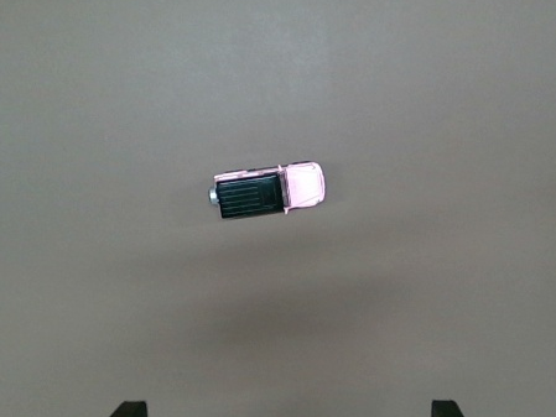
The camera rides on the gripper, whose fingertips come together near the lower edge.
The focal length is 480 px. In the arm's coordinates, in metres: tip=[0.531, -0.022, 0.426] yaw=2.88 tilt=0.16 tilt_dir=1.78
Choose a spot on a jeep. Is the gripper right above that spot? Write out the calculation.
Jeep: at (270, 191)
Spot straight below the gripper: (286, 202)
Error right in the picture ≈ -0.017 m
Error up in the picture ≈ 0.015 m
Picture right, in the arm's axes = (cos(yaw), sin(yaw)) = (cos(2.88), sin(2.88)) = (-0.966, 0.259)
Picture up, in the arm's axes = (-sin(yaw), cos(yaw)) = (-0.259, -0.966)
Move = error right × picture right + error up × picture up = -0.017 × (-0.966, 0.259) + 0.015 × (-0.259, -0.966) = (0.013, -0.019) m
Goal = tip + move = (0.531, -0.022) + (0.013, -0.019) = (0.544, -0.041) m
Distance to move = √(0.013² + (-0.019)²) = 0.023 m
Lined up (within 0.02 m)? 0.023 ≥ 0.02, so no
